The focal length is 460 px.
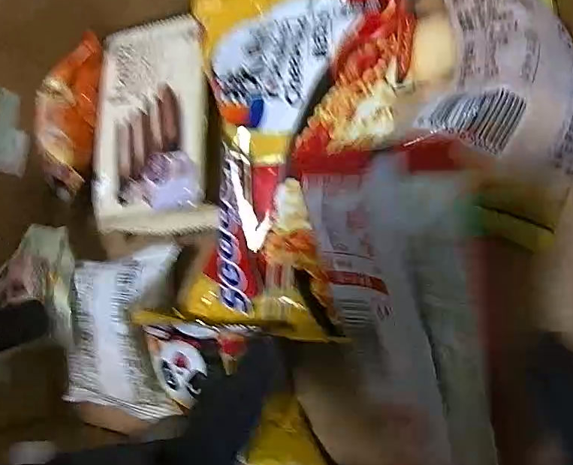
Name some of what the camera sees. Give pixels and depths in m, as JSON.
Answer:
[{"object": "blurred red-and-white packet", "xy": [406, 278], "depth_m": 0.130}]

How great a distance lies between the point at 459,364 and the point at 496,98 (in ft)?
0.269

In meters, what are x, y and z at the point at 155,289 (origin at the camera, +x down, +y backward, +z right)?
(0.026, -0.209, -0.061)

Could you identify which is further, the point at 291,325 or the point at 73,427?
the point at 73,427

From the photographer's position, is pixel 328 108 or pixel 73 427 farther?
pixel 73 427

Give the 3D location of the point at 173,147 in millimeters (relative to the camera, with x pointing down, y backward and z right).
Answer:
(-40, -217, -56)

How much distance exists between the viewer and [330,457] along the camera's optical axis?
19.4cm

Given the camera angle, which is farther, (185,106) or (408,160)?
(185,106)

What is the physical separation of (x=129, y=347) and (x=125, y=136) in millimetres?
102

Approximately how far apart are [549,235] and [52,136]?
24.6 cm

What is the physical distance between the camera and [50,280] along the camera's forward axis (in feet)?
0.721

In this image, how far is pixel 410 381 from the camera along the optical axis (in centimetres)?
14.7

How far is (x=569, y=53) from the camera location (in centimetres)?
12.3

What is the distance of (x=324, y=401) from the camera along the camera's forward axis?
0.197 m

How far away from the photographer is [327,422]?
19.6 cm

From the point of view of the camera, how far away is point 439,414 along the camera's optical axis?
145mm

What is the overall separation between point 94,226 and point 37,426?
0.454 ft

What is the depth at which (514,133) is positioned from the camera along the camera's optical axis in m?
0.119
